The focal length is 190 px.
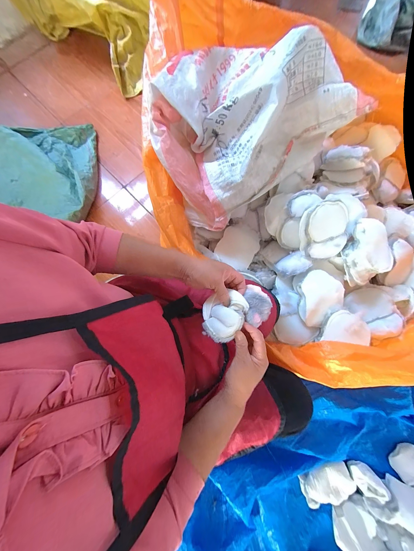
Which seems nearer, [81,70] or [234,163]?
[234,163]

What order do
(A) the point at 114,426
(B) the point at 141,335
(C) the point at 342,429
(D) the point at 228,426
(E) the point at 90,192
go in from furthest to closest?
(E) the point at 90,192 > (C) the point at 342,429 > (D) the point at 228,426 > (B) the point at 141,335 > (A) the point at 114,426

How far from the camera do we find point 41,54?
1153mm

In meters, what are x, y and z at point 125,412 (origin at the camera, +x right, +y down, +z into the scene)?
(-0.087, 0.148, 0.204)

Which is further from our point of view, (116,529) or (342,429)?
(342,429)

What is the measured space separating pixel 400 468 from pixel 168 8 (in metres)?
1.648

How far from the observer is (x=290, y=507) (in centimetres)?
67.8

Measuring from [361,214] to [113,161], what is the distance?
3.872ft

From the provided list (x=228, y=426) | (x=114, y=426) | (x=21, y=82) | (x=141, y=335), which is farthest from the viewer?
(x=21, y=82)

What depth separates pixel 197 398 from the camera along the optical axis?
1.348ft

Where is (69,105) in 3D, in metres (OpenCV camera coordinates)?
(-0.807, -0.996, 1.111)

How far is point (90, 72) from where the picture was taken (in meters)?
1.115

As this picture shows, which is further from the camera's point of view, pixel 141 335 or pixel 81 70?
pixel 81 70

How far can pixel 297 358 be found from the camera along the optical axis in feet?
1.827

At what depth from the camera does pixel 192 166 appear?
0.595 meters

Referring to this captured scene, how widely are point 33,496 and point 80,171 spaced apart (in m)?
1.195

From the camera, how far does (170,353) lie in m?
0.301

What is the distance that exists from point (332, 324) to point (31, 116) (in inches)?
73.44

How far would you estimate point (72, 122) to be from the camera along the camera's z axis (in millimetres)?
1127

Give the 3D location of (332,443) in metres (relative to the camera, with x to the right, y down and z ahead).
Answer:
(0.453, 0.610, 0.683)

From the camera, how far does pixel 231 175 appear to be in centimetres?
51.7

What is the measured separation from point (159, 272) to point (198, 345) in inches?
7.98

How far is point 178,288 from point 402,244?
857 mm
